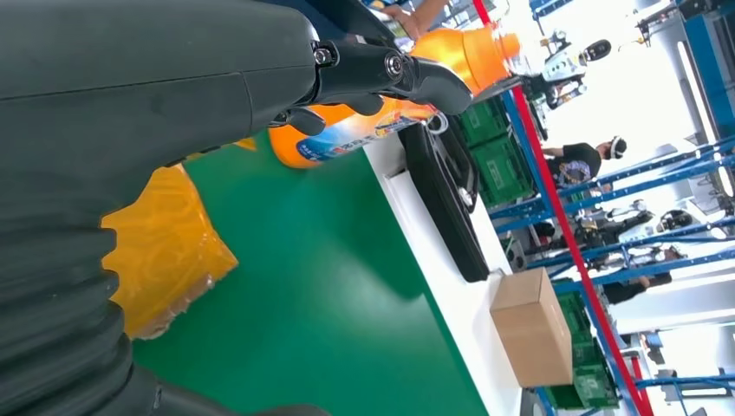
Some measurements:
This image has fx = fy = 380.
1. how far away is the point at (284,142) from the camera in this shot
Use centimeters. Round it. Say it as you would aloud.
forty-one centimetres
